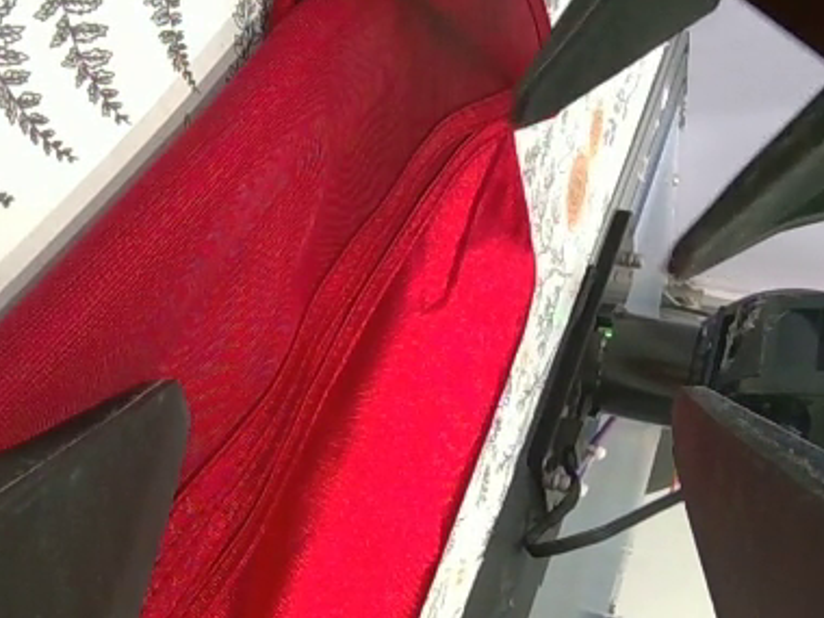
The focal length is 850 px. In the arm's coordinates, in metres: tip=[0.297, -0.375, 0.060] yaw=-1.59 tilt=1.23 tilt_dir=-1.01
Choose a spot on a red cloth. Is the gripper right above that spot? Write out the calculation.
Red cloth: pixel (319, 261)
Where the gripper would land: (234, 366)
Offset right in the picture ≈ 0.033 m
Offset up in the picture ≈ 0.013 m
Picture right, in the arm's axes = (cos(yaw), sin(yaw)) = (cos(-1.59), sin(-1.59)) = (-0.019, -1.000)
Picture up, in the arm's axes = (-sin(yaw), cos(yaw)) = (1.000, -0.019)
Move = offset right × picture right + offset up × picture up = 0.033 × (-0.019, -1.000) + 0.013 × (1.000, -0.019) = (0.012, -0.033) m
New position = tip + move = (0.297, -0.375) + (0.012, -0.033) = (0.309, -0.408) m
Length of the move = √(0.012² + (-0.033)²) = 0.035 m
Lined up (within 0.02 m)? 0.035 ≥ 0.02, so no
